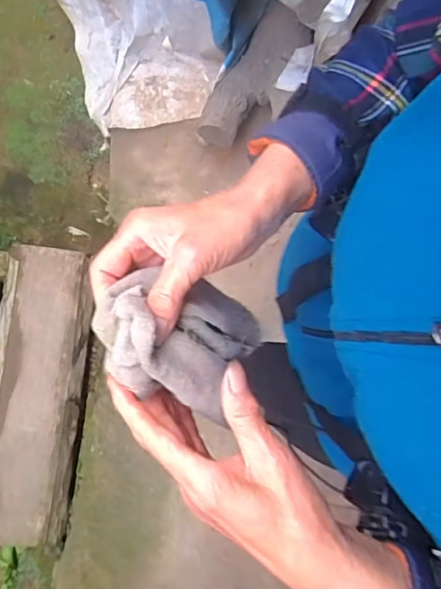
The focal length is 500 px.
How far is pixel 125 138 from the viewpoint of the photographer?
133.9 cm

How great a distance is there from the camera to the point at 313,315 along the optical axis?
0.534 m

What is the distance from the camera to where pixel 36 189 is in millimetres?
1548

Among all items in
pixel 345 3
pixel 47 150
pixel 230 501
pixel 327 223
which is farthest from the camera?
pixel 47 150

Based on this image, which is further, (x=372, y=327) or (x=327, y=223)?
(x=327, y=223)

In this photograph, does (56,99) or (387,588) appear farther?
(56,99)

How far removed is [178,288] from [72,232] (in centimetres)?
135.7

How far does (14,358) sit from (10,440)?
0.644ft

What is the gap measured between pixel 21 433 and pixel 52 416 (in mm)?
86

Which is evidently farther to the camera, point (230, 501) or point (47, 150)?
point (47, 150)

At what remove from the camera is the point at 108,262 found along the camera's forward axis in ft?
1.075

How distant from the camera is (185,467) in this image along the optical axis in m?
0.323

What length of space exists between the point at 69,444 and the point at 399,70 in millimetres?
1275

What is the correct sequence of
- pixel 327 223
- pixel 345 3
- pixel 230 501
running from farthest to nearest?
pixel 345 3, pixel 327 223, pixel 230 501

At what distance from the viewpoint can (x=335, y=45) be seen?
0.930m

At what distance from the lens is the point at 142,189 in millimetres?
1387

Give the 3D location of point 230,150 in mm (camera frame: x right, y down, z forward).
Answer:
(26, -399, 1327)

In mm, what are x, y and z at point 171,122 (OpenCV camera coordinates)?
(-132, -486, 1327)

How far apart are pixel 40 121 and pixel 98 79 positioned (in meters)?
0.275

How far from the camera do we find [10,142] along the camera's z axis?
1605mm

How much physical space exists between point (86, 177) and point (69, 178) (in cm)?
5.8

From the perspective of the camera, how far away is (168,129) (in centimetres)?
133.3

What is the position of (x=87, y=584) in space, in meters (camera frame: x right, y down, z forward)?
(-0.335, 0.662, 1.338)
